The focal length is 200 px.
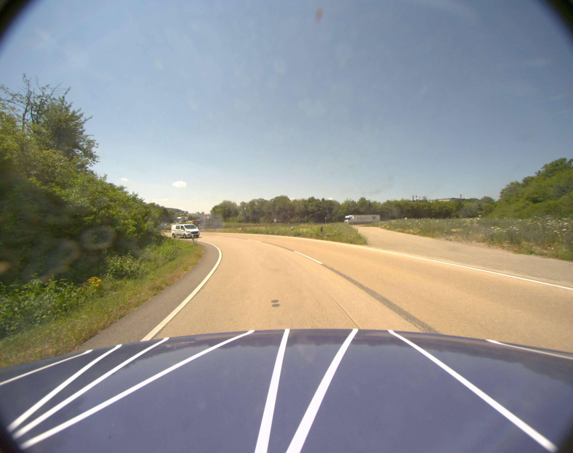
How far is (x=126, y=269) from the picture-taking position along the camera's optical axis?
25.1 ft

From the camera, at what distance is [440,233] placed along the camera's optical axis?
661 inches

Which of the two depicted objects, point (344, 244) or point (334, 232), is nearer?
point (344, 244)

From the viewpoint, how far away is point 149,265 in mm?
9420

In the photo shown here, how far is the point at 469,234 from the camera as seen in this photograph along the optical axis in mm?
15205

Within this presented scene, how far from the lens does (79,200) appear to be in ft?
28.6

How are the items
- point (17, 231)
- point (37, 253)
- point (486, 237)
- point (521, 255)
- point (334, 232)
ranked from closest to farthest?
point (17, 231) → point (37, 253) → point (521, 255) → point (486, 237) → point (334, 232)

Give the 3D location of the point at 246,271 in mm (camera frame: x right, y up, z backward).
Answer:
(-1586, -1620, -7735)

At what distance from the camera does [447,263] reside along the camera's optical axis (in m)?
7.52

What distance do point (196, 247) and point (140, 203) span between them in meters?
5.24

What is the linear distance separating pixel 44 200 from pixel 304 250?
11369 mm

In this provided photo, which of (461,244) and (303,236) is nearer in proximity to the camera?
(461,244)

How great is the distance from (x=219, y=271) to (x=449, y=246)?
13.1m

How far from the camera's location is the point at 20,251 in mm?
5763

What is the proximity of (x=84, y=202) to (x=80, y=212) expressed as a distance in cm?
49

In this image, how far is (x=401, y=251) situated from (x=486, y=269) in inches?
167

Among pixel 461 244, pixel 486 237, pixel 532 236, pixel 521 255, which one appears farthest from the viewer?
pixel 461 244

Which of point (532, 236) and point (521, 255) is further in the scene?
point (532, 236)

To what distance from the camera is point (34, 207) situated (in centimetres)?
629

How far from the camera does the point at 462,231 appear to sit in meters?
15.9

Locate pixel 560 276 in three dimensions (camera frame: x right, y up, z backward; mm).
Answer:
(7412, -1303, -5476)

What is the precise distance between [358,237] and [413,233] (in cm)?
885

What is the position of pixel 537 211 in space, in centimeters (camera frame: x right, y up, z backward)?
(4248, 298, -3424)
